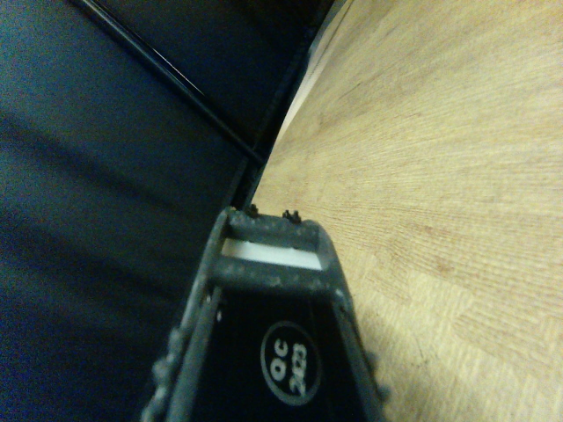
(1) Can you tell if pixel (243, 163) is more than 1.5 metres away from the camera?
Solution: No
